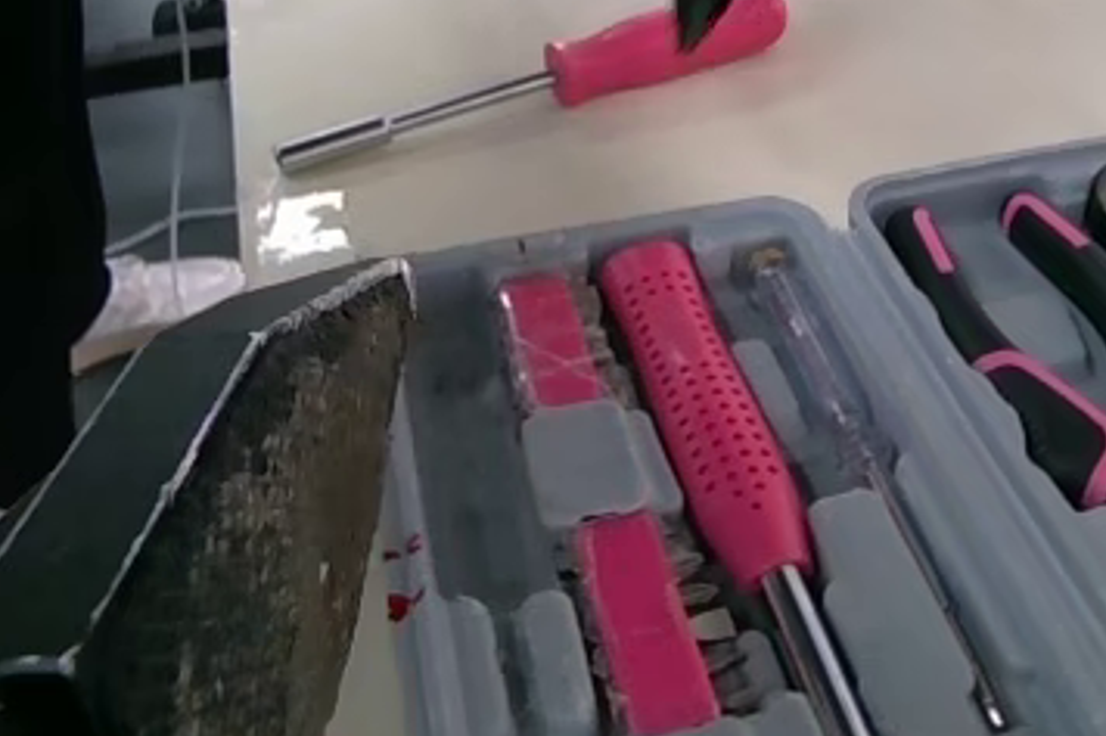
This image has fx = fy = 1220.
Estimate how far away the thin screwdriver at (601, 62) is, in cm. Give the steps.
Actual span ≈ 16.8 cm
Opposite edges: (276, 149), (786, 13)
Apparent span = √((786 - 276)² + (149 - 13)²) = 528 px
Depth = focal length · actual span / apparent span = 1220 · 16.8 / 528 = 38.8 cm
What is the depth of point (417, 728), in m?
0.208
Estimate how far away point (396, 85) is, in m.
0.397
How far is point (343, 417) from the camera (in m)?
0.083
